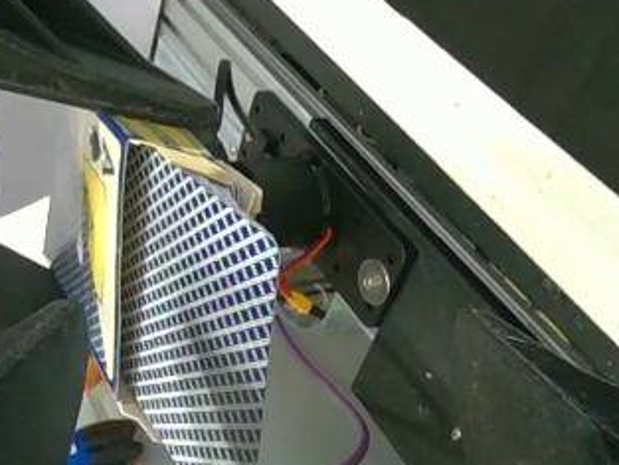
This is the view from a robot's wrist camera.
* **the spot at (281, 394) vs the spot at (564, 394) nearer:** spot at (564, 394)
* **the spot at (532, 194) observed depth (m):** 0.404
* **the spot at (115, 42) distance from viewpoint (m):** 0.204
